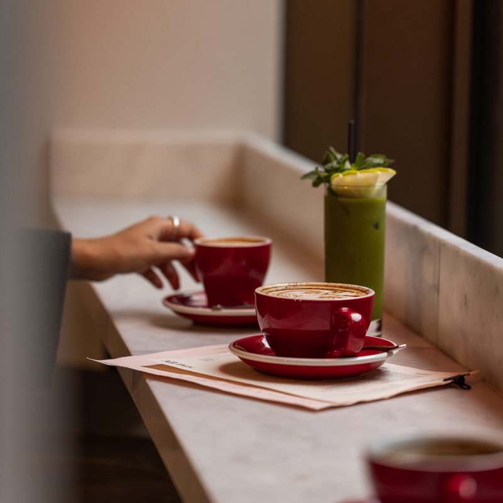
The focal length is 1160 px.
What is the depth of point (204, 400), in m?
0.993
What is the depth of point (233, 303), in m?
1.298
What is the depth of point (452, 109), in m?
1.443
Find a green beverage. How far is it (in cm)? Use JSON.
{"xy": [354, 221], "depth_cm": 117.1}
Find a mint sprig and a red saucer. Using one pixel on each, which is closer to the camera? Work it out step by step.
Mint sprig: at (343, 165), depth ≈ 119.8 cm
Red saucer: at (309, 366), depth ≈ 100.3 cm
Depths: 100.3 < 119.8
Closer: red saucer
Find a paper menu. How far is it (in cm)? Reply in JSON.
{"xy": [275, 384], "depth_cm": 101.3}
